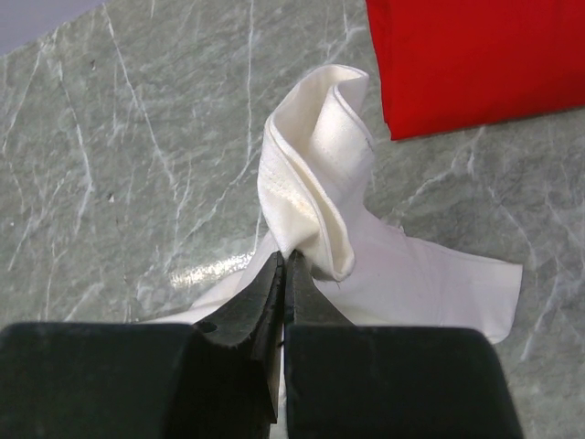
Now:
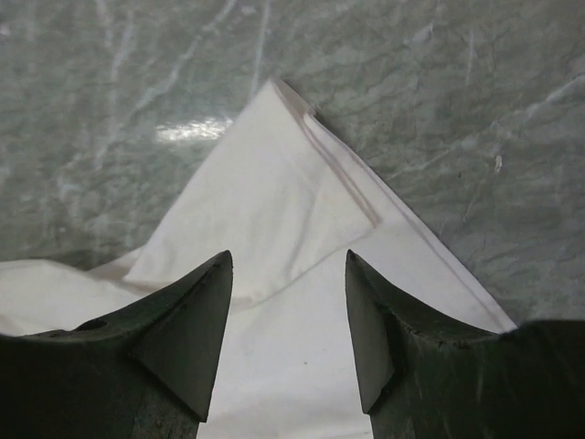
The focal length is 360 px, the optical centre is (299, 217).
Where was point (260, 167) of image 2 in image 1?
[268, 254]
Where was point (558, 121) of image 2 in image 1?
[425, 203]
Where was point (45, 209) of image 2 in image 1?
[125, 307]
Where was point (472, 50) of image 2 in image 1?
[372, 175]
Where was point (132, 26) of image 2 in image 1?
[189, 187]
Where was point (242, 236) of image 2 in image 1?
hidden
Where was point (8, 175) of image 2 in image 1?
[102, 287]
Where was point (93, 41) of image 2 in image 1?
[166, 198]
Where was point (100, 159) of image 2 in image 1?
[166, 266]
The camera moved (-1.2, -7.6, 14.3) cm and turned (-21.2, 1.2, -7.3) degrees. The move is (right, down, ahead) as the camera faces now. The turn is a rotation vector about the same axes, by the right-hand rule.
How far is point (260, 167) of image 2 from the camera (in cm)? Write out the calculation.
In image 1: (268, 254)
Lens distortion: small
Without the rotation = (268, 254) rotated by (21.2, -1.2, 7.3) degrees = (263, 114)
Shift in y = 114 - 167 = -53 px
Pixels from centre = 114 - 217 = -103 px
Depth = (focal length · move down - pixels from centre · move ahead) / shift = (360 · (-7.6) - (-103) · 14.3) / (-53) = (-2736 - (-1472.9)) / (-53) = -1263.1 / (-53) = 23.8 cm
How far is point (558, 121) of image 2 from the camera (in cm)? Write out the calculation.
In image 1: (425, 203)
Lens distortion: small
Without the rotation = (425, 203) rotated by (21.2, -1.2, 7.3) degrees = (436, 80)
Shift in x = 436 - 558 = -122 px
Pixels from centre = 436 - 299 = 137 px
Depth = (focal length · move right - pixels from centre · move ahead) / shift = (360 · (-1.2) - 137 · 14.3) / (-122) = (-432 - 1959.1) / (-122) = -2391.1 / (-122) = 19.6 cm
